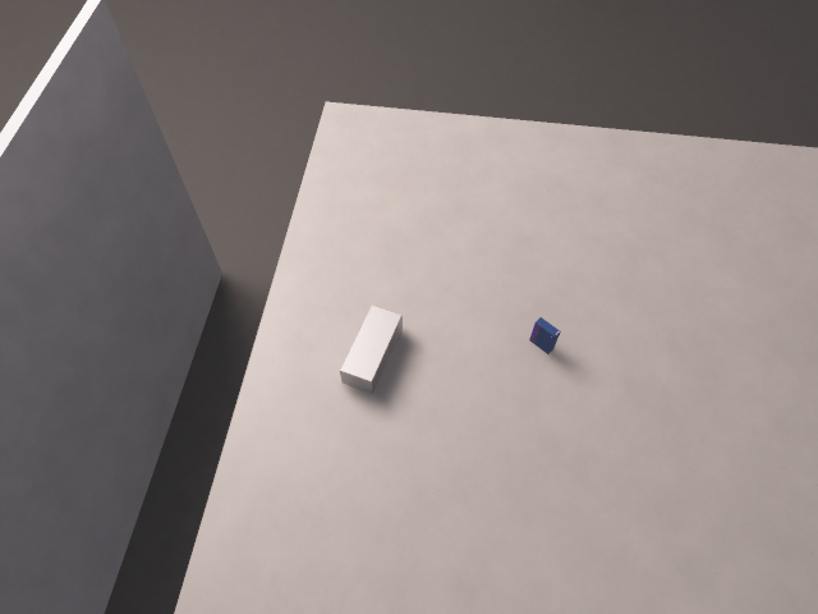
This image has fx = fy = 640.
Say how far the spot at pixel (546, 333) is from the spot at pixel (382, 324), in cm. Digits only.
21
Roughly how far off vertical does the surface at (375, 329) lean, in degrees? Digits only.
90
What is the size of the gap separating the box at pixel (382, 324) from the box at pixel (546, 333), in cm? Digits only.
17
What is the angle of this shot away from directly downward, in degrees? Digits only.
32
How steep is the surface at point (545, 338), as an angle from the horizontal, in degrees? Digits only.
89
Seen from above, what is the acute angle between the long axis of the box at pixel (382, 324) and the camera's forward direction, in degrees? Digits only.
21
